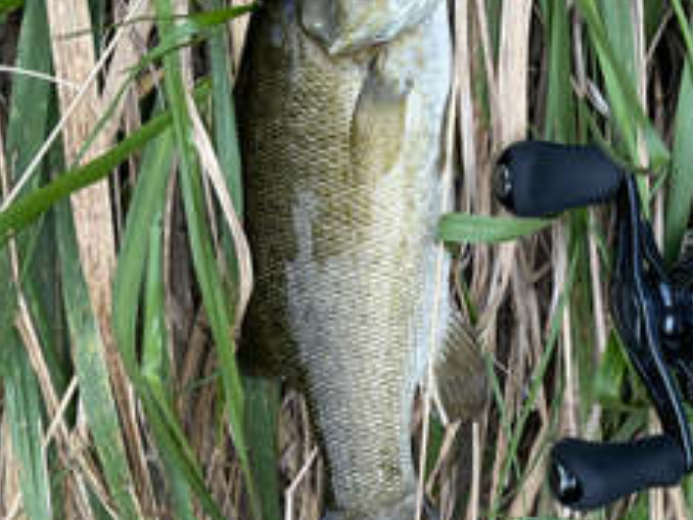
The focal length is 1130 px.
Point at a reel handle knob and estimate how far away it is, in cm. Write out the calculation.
Location: (612, 471)
Endpoints: (550, 480), (685, 459)
Apparent span = √((685 − 550)² + (480 − 459)²) = 137 px
Actual span ≈ 3.1 cm
Distance from the camera = focal length × actual span / apparent span = 1130 × 3.1 / 137 = 25.6 cm
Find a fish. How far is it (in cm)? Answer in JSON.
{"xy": [356, 236], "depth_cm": 28.2}
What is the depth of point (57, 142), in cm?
29.9
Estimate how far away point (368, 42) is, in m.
0.276
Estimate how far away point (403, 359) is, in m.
0.288
